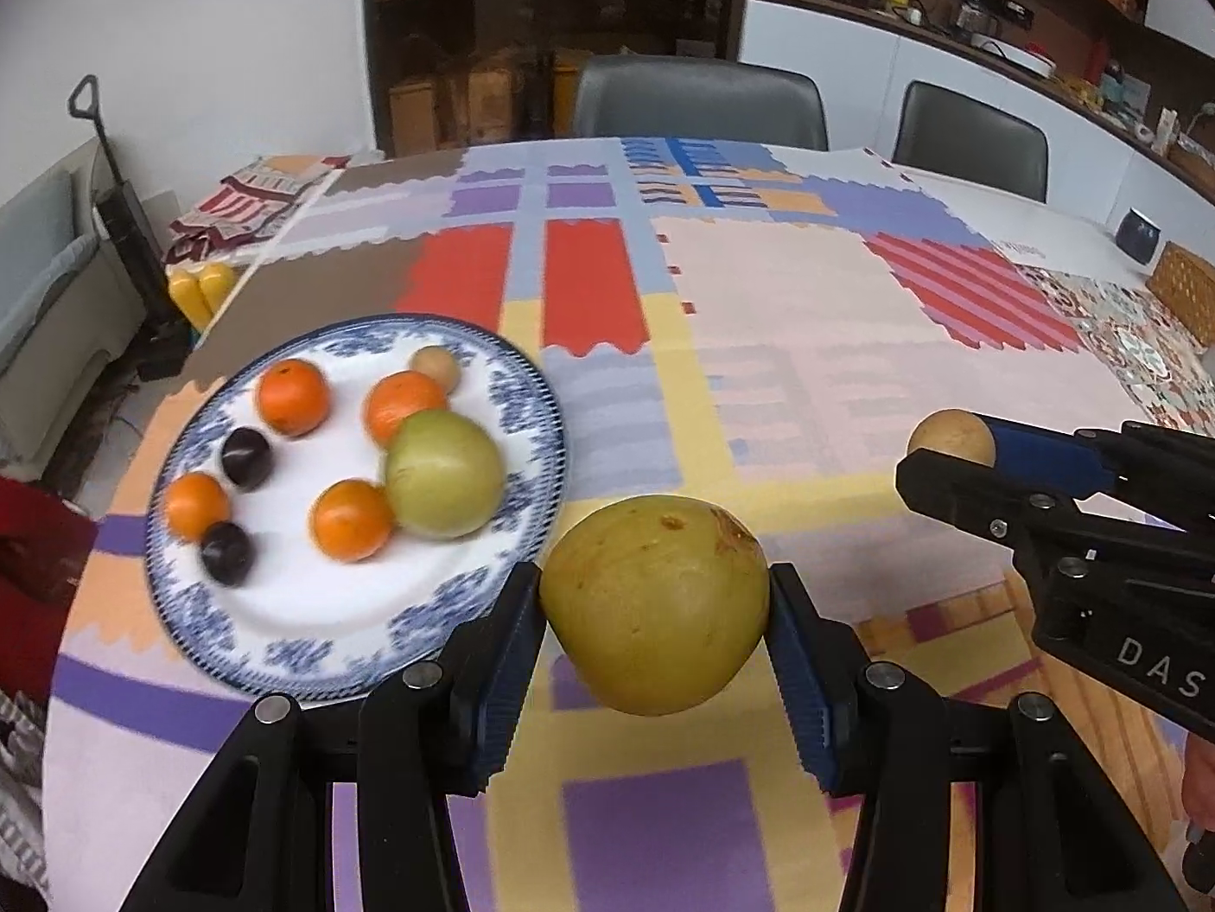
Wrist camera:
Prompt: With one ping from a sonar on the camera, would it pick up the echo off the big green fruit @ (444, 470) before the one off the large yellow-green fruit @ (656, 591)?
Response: no

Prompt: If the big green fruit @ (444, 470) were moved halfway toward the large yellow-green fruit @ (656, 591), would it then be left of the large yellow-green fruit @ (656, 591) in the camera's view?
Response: yes

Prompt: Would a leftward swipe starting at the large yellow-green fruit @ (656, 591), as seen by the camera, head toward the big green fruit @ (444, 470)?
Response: yes

